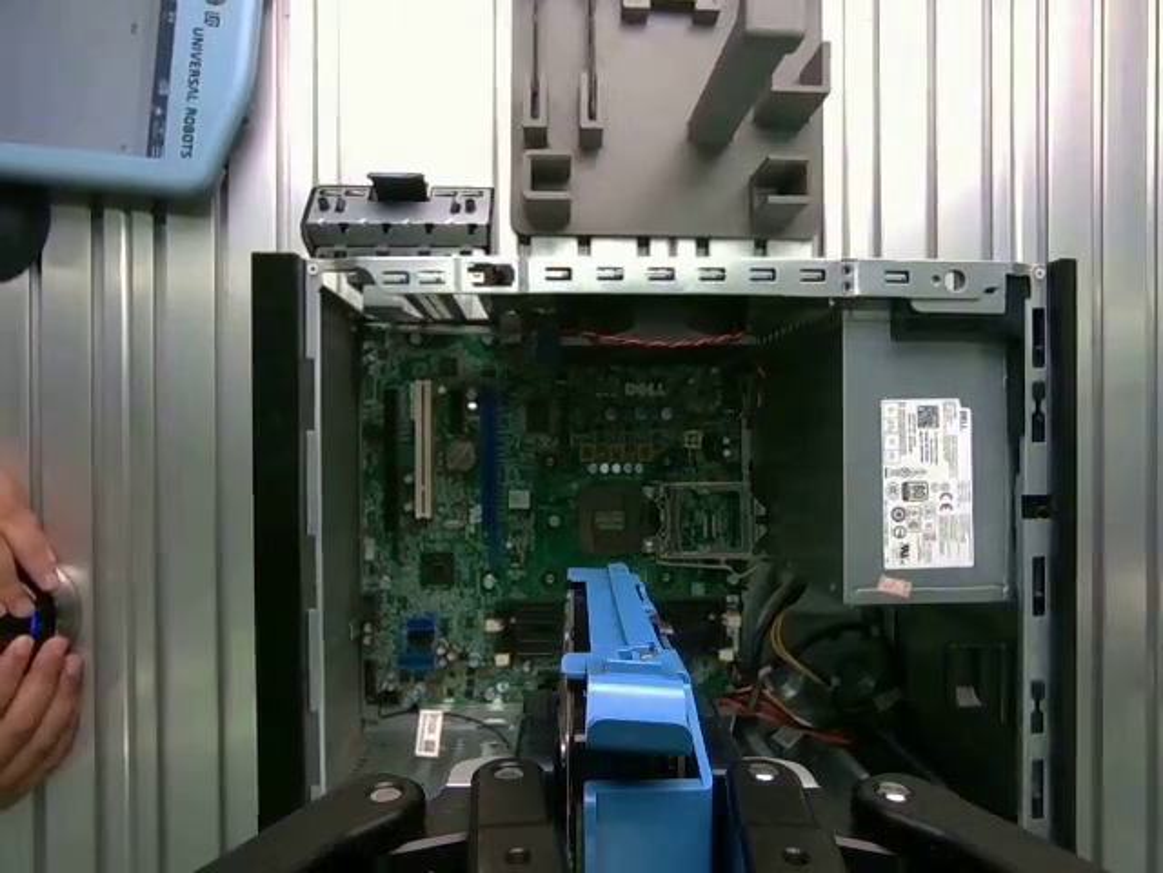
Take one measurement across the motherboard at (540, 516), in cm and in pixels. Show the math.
Actual size: about 24.7 cm
Opposite edges: (364, 516), (760, 516)
Size in pixels = 760 - 364 = 396 px
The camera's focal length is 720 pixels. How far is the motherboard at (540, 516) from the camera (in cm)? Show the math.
Distance = focal length * actual size / size in pixels = 720 * 24.7 / 396 = 44.9 cm
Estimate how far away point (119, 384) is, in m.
0.464
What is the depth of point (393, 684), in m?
0.454
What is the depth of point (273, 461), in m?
0.299
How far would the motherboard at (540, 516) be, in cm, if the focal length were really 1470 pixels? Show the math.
Distance = focal length * actual size / size in pixels = 1470 * 24.7 / 396 = 91.7 cm
